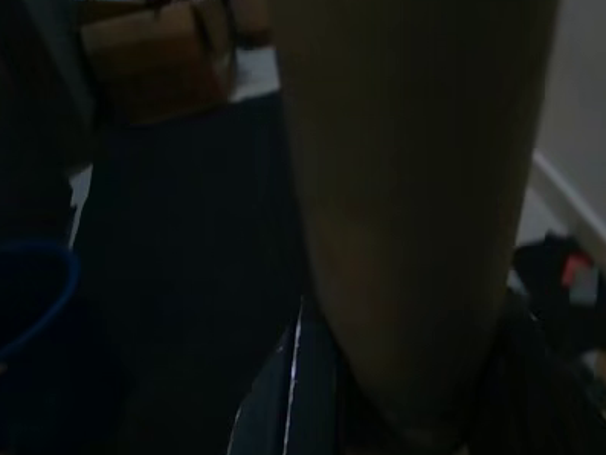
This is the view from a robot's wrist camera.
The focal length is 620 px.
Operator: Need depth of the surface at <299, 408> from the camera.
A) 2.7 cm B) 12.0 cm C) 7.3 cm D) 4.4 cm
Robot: C
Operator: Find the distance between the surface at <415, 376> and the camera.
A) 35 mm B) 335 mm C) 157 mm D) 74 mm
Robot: D
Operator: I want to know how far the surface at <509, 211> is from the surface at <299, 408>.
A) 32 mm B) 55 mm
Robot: A
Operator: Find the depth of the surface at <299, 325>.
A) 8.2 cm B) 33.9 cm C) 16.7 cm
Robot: A
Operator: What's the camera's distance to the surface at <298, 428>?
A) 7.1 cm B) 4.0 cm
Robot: A
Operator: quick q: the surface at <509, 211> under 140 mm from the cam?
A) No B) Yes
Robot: B
